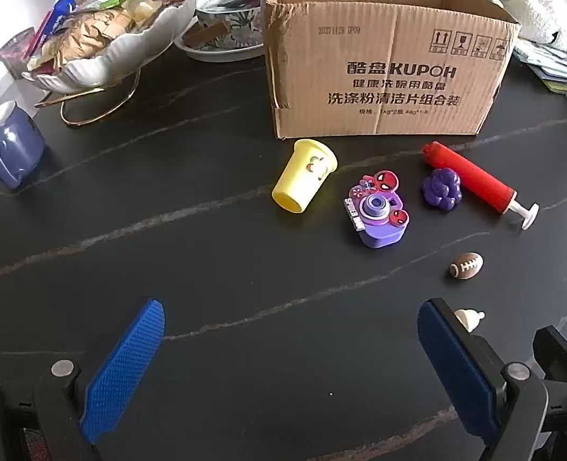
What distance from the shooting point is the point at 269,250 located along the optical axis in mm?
273

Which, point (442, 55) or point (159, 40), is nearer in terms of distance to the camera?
point (442, 55)

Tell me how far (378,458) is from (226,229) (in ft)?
0.727

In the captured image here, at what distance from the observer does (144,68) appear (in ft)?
1.484

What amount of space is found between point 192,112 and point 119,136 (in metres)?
0.100

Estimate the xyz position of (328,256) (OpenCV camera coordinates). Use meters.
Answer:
(0.036, 0.021, 0.267)

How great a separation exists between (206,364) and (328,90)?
0.250 metres

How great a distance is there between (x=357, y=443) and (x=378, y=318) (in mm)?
95

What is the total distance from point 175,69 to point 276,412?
460 mm

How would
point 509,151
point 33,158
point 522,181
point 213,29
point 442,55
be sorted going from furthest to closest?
1. point 213,29
2. point 33,158
3. point 509,151
4. point 522,181
5. point 442,55

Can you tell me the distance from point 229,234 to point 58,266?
0.606 ft

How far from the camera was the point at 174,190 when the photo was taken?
1.029 ft

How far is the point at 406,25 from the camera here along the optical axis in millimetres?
212

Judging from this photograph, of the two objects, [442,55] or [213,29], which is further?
[213,29]

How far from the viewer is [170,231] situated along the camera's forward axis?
28.9 cm

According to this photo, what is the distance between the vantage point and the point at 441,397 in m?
0.200

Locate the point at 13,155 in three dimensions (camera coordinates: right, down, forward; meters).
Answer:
(-0.345, -0.088, 0.308)

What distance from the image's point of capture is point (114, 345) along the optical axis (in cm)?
8.1

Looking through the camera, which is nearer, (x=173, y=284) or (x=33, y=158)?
(x=173, y=284)

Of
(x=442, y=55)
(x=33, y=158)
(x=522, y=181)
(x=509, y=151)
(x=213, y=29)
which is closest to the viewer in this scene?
(x=442, y=55)

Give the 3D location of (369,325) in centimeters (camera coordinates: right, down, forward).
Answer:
(6.4, 7.1, 23.4)

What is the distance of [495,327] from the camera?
0.720 feet

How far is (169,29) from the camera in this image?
325 mm
